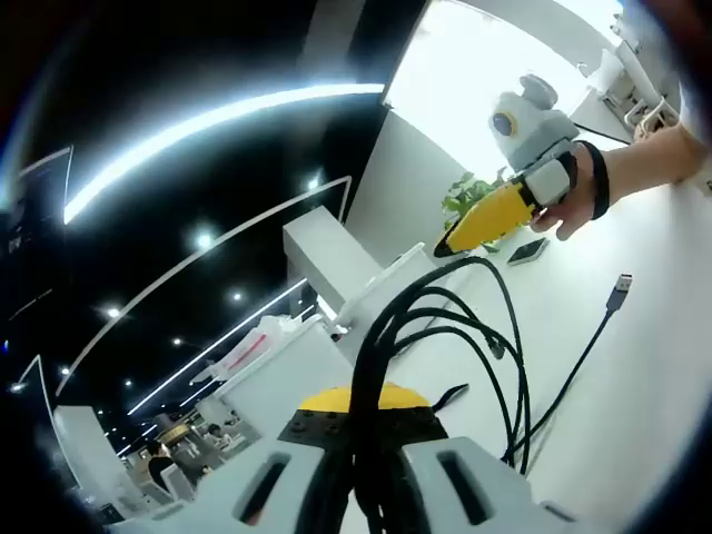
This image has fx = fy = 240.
Could you estimate how far the spot at pixel [401, 217] is from the camera? Tell me briefly. Maybe 3.6 m.
what's the real distance the spot at pixel [347, 264] to the spot at pixel [401, 217]
Tell me briefly. I'd say 1.2 m.
Tell me if the spot at pixel [175, 353] is nearer to the camera than 2 m. (Y/N) N
Straight-line distance, the spot at pixel [175, 353] to the spot at pixel [323, 435]? Tell me briefly. The distance is about 5.5 m.
Would you say the spot at pixel [404, 101] sits under 1 m away from the camera? (Y/N) N
What depth would a depth sensor at the camera report for the spot at pixel [550, 285]? Tell me briefly. Roughly 0.3 m.
